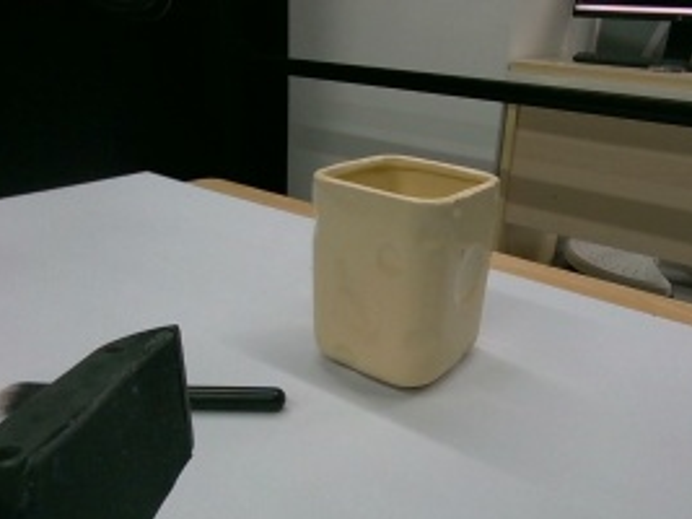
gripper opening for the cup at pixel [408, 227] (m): 0.09
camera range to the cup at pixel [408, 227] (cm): 26
